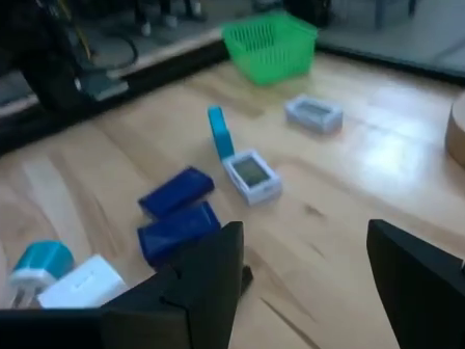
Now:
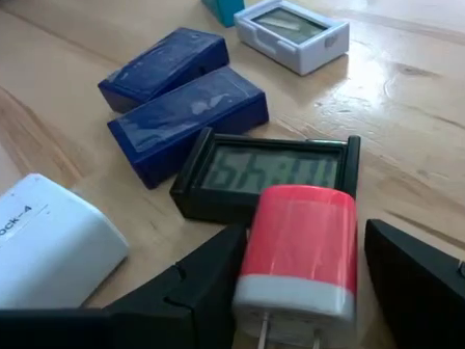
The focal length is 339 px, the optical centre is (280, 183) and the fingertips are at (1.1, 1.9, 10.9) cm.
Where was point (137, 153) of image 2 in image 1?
[147, 250]
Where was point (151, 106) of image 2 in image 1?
[160, 222]
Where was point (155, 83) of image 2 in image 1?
[166, 206]
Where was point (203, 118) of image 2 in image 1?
[184, 236]
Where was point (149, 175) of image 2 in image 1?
[152, 261]
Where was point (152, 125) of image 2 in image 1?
[159, 234]
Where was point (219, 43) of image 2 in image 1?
[207, 181]
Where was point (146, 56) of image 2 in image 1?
[165, 187]
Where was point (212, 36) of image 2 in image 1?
[204, 177]
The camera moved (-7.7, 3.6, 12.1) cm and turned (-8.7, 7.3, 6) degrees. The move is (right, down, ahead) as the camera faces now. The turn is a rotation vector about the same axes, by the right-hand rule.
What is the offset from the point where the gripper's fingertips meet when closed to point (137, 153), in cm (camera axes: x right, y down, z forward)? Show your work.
Match in image 1: (147, 250)
Lens distortion: small
With the camera's turn undone = (147, 250) rotated by (8.7, -7.3, -6) degrees = (103, 216)
Parallax in y = 216 - 153 = 63 px
Pixels from centre = 216 - 183 = 33 px
Depth = (focal length * move down - pixels from centre * move ahead) / parallax = (339 * 3.6 - 33 * 12.1) / 63 = (1220.4 - 399.3) / 63 = 821.1 / 63 = 13.0 cm
Right of the camera = (x - centre x) * depth / focal length = (137 - 280) * 13.0 / 339 = -5.5 cm
Down from the camera = (y - centre y) * depth / focal length = (153 - 183) * 13.0 / 339 = -1.2 cm
Offset = (right, down, depth) - fingertips = (-5.5, -1.2, 13.0) - (1.1, 1.9, 10.9) = (-6.6, -3.1, 2.1) cm
Is that point where the fingertips would close? no
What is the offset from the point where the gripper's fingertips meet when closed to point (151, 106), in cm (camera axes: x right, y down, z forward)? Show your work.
Match in image 1: (160, 222)
Lens distortion: small
With the camera's turn undone = (160, 222) rotated by (8.7, -7.3, -6) degrees = (113, 186)
Parallax in y = 186 - 106 = 80 px
Pixels from centre = 186 - 183 = 3 px
Depth = (focal length * move down - pixels from centre * move ahead) / parallax = (339 * 3.6 - 3 * 12.1) / 80 = (1220.4 - 36.3) / 80 = 1184.1 / 80 = 14.8 cm
Right of the camera = (x - centre x) * depth / focal length = (151 - 280) * 14.8 / 339 = -5.6 cm
Down from the camera = (y - centre y) * depth / focal length = (106 - 183) * 14.8 / 339 = -3.4 cm
Offset = (right, down, depth) - fingertips = (-5.6, -3.4, 14.8) - (1.1, 1.9, 10.9) = (-6.7, -5.3, 3.9) cm
Is that point where the fingertips would close? no
